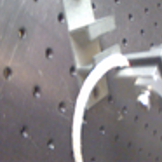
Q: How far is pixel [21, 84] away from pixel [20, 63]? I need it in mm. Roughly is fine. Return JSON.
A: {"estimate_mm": 11}
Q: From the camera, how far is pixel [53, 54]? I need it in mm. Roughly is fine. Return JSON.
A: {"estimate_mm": 139}
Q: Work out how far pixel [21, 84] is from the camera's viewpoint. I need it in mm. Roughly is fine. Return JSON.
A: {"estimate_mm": 125}
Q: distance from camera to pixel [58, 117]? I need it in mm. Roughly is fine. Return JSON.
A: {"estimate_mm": 143}
